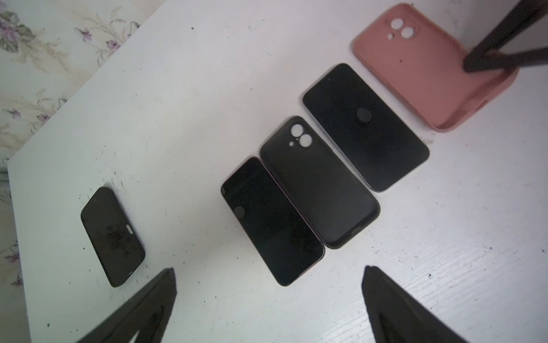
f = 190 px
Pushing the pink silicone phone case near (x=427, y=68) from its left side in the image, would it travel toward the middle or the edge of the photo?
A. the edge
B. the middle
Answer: A. the edge
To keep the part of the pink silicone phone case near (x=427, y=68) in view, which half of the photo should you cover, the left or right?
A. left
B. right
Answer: A. left
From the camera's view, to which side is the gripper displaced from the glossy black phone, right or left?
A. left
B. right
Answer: A. left
